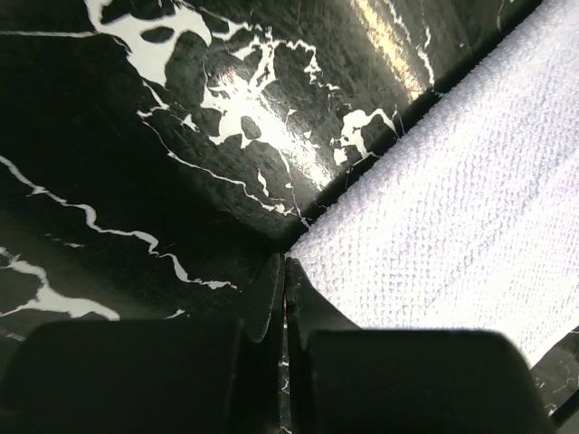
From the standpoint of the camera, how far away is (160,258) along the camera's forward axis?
5.57 inches

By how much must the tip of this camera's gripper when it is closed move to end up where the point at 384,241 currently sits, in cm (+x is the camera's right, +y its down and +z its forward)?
(4.9, -0.9, 2.6)

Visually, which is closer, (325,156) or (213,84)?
(213,84)

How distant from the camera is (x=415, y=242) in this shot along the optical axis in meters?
0.18

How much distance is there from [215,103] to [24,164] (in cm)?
6.5

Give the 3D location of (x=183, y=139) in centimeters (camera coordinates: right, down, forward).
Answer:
(-3.9, -2.9, 12.7)

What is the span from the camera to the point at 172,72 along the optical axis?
0.386 ft

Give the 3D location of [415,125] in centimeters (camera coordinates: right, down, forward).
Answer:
(5.7, -4.3, 16.0)

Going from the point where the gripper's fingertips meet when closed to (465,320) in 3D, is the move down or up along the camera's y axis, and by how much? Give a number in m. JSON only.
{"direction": "down", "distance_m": 0.042}

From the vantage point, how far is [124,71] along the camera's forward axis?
0.11 meters

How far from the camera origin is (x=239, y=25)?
0.12 m

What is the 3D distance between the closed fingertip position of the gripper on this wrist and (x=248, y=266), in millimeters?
19

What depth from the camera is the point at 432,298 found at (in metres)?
0.20

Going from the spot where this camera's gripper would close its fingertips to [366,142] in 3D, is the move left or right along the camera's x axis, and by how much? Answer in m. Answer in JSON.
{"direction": "right", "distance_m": 0.035}

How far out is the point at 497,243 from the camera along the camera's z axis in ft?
0.66

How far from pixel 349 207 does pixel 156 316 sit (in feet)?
0.32

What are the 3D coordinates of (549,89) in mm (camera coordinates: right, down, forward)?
(130, -66, 175)

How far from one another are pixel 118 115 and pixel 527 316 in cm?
26.7

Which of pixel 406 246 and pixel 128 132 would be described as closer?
pixel 128 132

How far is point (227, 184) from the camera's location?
14.0 centimetres

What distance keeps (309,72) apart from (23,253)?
122mm

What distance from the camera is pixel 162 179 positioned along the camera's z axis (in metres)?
0.13

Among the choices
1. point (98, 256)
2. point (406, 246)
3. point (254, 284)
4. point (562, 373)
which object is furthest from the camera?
point (562, 373)

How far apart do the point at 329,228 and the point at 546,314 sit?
186 mm

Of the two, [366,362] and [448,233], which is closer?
[366,362]

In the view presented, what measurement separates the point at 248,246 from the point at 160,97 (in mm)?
68

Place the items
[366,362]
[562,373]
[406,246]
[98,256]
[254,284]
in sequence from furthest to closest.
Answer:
1. [562,373]
2. [406,246]
3. [98,256]
4. [254,284]
5. [366,362]
